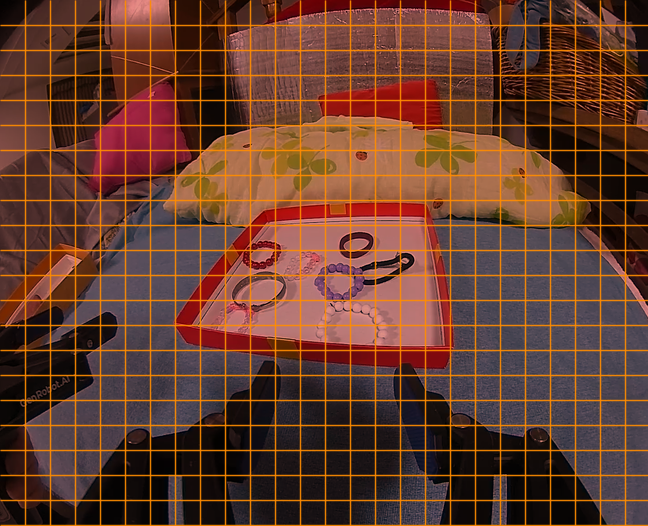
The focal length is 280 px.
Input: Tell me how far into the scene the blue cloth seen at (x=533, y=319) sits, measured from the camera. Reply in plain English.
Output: I'd estimate 22.6 centimetres.
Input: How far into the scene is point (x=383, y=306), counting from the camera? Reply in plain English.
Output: Roughly 27.0 centimetres from the viewpoint.
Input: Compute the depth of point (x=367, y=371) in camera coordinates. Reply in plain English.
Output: Depth: 21.3 centimetres.
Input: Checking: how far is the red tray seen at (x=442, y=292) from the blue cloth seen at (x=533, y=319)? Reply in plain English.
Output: The distance is about 11.0 centimetres.
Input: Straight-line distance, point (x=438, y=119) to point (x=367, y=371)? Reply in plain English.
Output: About 86.9 centimetres.
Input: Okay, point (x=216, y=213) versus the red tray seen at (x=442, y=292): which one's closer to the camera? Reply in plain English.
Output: Should be the red tray seen at (x=442, y=292).
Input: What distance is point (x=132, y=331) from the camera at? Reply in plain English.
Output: It's 29.8 centimetres away.
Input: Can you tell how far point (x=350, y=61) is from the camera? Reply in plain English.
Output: Looks like 79.8 centimetres.
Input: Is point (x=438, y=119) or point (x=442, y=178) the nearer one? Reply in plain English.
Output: Point (x=442, y=178) is nearer.
